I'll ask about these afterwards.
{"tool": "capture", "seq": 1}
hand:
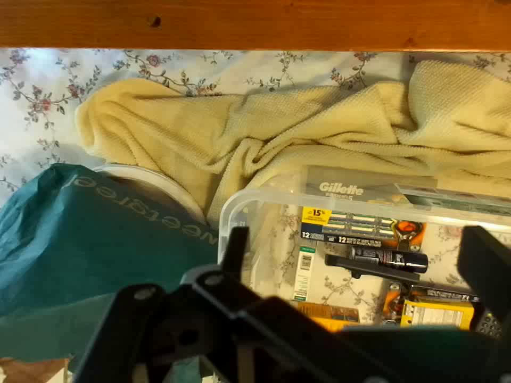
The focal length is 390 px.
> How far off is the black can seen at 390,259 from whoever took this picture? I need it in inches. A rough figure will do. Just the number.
25
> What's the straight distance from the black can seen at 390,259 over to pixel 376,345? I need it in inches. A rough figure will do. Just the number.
23
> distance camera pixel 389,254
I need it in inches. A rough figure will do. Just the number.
25
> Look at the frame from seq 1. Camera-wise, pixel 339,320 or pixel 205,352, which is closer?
pixel 205,352
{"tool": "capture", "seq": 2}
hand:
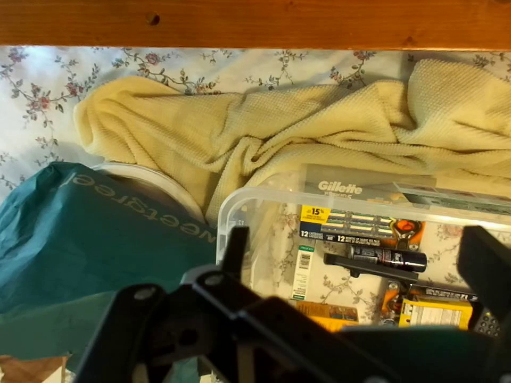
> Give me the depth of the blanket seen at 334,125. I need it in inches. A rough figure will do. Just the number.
22
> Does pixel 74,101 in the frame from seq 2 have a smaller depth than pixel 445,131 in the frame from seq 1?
no
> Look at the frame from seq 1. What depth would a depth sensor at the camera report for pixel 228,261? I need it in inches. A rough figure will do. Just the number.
5
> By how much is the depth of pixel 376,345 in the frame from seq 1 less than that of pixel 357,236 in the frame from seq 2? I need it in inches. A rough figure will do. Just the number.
22
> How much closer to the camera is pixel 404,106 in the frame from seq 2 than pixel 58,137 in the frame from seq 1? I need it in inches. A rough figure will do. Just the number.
5
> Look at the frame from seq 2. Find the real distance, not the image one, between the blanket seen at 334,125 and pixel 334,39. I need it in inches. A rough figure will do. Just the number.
5
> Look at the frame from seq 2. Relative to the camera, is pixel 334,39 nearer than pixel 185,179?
yes
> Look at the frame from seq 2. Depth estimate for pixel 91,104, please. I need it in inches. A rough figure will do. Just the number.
24
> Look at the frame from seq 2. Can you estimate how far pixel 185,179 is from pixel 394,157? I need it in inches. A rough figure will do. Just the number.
13
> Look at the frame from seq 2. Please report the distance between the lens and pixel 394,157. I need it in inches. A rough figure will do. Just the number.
22
